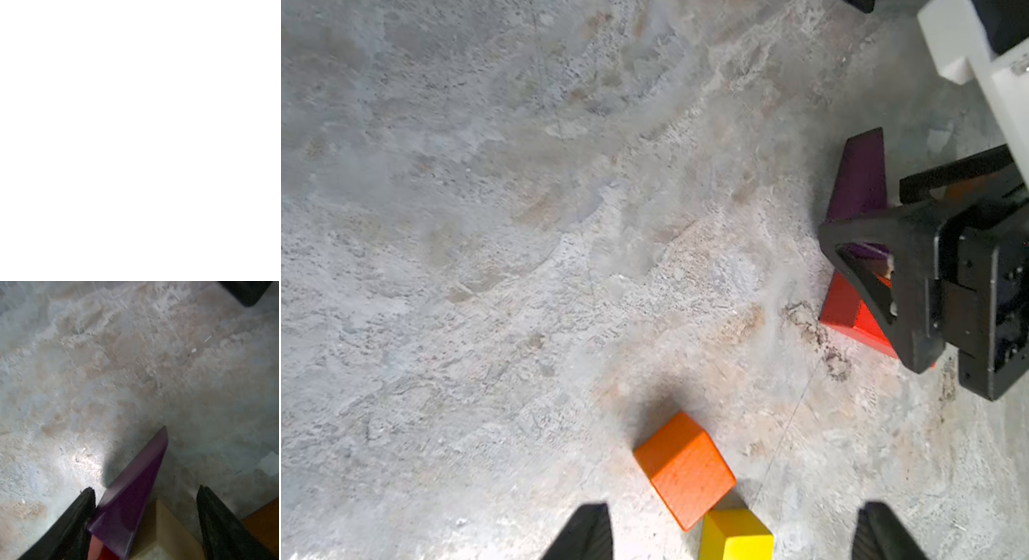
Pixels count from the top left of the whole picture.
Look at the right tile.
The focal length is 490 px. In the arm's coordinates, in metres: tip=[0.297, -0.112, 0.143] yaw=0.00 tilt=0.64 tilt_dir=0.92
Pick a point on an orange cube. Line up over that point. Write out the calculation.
Orange cube: at (684, 469)
Where the gripper would land: (602, 378)
Error right in the picture: about 0.028 m
Error up in the picture: about -0.033 m
Picture right, in the arm's axes = (cos(yaw), sin(yaw)) = (cos(0.00), sin(0.00)) = (1.000, 0.000)
Picture up, in the arm's axes = (-sin(yaw), cos(yaw)) = (0.000, 1.000)
Move = error right * picture right + error up * picture up = 0.028 * (1.000, 0.000) + (-0.033) * (0.000, 1.000) = (0.028, -0.033) m
New position = tip + move = (0.297, -0.112) + (0.028, -0.033) = (0.325, -0.145) m
Distance to move = sqrt(0.028^2 + (-0.033)^2) = 0.043 m
Lined up before the move (within 0.02 m)? 0.043 >= 0.02, so no
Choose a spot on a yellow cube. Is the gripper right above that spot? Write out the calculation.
Yellow cube: at (734, 552)
Where the gripper would land: (602, 378)
Error right in the picture: about 0.054 m
Error up in the picture: about -0.072 m
Picture right, in the arm's axes = (cos(yaw), sin(yaw)) = (cos(0.00), sin(0.00)) = (1.000, 0.000)
Picture up, in the arm's axes = (-sin(yaw), cos(yaw)) = (0.000, 1.000)
Move = error right * picture right + error up * picture up = 0.054 * (1.000, 0.000) + (-0.072) * (0.000, 1.000) = (0.054, -0.072) m
New position = tip + move = (0.297, -0.112) + (0.054, -0.072) = (0.351, -0.184) m
Distance to move = sqrt(0.054^2 + (-0.072)^2) = 0.090 m
Lined up (within 0.02 m)? 0.090 >= 0.02, so no
